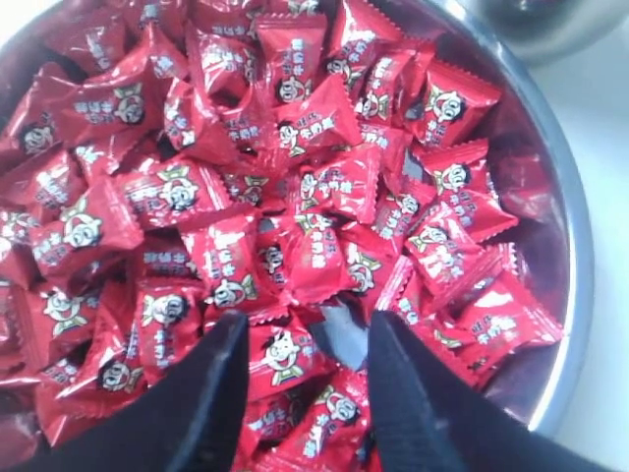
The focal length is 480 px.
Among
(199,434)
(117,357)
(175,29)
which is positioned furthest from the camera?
(175,29)

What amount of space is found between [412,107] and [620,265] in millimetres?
110

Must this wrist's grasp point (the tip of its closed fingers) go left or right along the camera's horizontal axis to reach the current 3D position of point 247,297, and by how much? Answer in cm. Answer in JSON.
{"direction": "left", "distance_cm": 2.2}

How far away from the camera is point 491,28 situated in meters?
0.203

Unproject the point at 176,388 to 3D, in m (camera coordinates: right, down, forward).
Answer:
(-0.022, 0.029, 0.080)

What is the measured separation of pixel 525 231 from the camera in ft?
0.619

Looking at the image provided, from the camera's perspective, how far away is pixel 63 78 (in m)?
0.186

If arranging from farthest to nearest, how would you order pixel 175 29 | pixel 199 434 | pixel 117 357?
1. pixel 175 29
2. pixel 117 357
3. pixel 199 434

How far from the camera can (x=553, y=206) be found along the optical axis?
6.95 inches

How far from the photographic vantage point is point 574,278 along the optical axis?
0.165 metres

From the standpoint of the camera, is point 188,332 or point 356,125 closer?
point 188,332

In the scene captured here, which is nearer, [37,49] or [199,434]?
[199,434]

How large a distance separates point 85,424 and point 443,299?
0.425 feet

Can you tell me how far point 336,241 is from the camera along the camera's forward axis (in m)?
0.171

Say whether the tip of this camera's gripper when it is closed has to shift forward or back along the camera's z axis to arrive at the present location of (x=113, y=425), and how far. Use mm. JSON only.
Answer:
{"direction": "back", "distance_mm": 51}

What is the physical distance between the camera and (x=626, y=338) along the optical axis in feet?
0.653

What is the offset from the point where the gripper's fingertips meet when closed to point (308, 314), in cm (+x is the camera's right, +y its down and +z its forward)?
(-0.1, 0.5, 6.2)

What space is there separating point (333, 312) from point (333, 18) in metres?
0.122

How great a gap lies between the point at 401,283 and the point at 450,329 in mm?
24

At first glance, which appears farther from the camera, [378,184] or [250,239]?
[378,184]

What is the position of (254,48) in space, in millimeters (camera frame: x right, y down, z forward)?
(-25, -72, 208)

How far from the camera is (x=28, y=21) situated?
17.7 cm

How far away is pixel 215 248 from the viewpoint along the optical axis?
167 millimetres

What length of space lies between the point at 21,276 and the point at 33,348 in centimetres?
2.5

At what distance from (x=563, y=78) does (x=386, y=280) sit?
0.133 meters

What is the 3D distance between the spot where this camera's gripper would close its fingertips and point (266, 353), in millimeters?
47

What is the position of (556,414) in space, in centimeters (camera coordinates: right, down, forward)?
(7.6, 6.2, 15.3)
